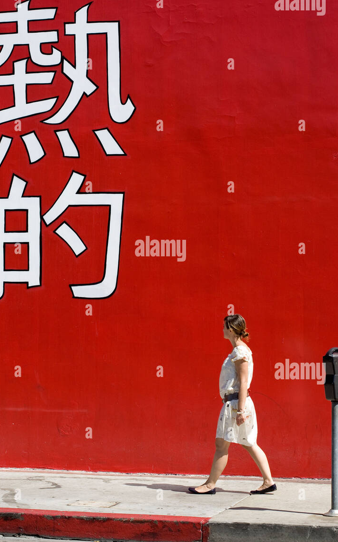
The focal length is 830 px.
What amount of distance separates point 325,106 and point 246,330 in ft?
8.01

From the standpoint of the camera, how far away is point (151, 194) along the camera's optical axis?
883 centimetres

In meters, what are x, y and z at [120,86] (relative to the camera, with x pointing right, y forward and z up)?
(-0.53, 8.96, 2.00)

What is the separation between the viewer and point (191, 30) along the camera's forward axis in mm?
8815

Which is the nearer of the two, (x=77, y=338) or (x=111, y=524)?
(x=111, y=524)

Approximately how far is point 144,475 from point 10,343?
6.71 feet

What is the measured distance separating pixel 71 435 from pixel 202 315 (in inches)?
75.8

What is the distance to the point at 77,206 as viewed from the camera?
9.00 meters

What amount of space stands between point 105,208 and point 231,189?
4.53 feet

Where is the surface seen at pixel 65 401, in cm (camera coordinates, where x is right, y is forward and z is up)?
(-111, 891, -141)

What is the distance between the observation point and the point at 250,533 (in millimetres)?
6397

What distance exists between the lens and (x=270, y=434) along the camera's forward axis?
8.45 m

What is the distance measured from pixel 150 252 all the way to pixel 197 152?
116 cm

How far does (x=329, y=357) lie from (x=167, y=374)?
2.55 meters

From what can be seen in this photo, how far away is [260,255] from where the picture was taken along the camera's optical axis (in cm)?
857

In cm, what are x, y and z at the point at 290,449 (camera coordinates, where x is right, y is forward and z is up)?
(123, 840, -181)

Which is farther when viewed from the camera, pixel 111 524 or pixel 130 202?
pixel 130 202

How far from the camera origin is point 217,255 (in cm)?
866

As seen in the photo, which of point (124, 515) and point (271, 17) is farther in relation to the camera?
point (271, 17)

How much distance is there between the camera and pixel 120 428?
878 centimetres

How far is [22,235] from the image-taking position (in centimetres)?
912
